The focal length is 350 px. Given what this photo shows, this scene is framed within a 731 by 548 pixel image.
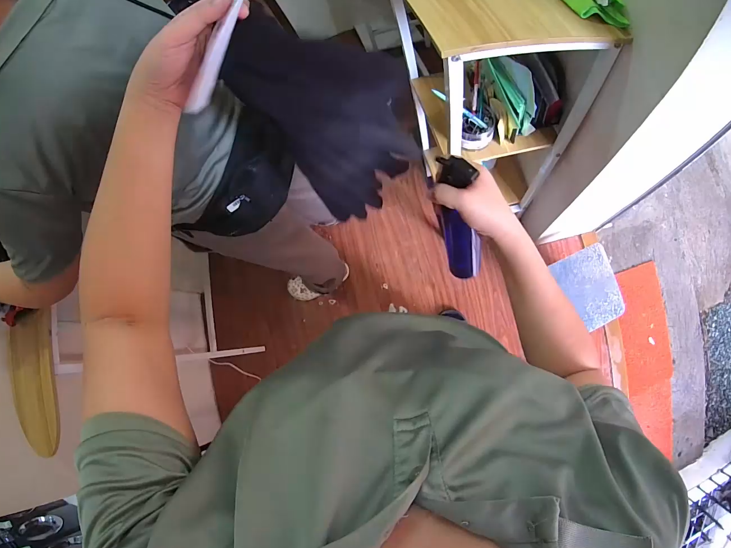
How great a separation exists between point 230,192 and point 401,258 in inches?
33.44

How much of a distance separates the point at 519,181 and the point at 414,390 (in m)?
0.940

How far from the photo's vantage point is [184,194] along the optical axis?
0.482m

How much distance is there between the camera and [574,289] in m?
0.905

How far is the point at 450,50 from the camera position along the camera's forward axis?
32.7 centimetres

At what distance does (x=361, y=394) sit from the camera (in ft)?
0.792

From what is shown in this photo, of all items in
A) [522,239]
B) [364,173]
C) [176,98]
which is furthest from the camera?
[364,173]

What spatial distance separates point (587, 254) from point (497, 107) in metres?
0.587

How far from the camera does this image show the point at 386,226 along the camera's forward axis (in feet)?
4.370

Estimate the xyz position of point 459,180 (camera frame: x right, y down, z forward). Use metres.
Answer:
(0.096, -0.095, 0.335)

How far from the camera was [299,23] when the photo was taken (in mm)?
1368

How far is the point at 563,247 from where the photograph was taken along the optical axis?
1152mm

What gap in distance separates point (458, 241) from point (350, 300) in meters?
0.912

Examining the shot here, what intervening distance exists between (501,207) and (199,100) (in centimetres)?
29.2

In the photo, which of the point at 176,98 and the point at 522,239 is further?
the point at 522,239

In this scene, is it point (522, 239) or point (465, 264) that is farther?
point (465, 264)

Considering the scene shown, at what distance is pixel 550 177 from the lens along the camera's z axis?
2.554 feet

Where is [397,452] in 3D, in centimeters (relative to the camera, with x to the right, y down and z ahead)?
(2.2, 11.5, 20.2)

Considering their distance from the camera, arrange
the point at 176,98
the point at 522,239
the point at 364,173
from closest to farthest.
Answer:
the point at 176,98
the point at 522,239
the point at 364,173

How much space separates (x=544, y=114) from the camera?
1.935ft

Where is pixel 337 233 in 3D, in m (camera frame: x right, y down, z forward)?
(-0.108, -0.161, 1.353)

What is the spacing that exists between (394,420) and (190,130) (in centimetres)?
48.4

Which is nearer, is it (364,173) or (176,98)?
(176,98)
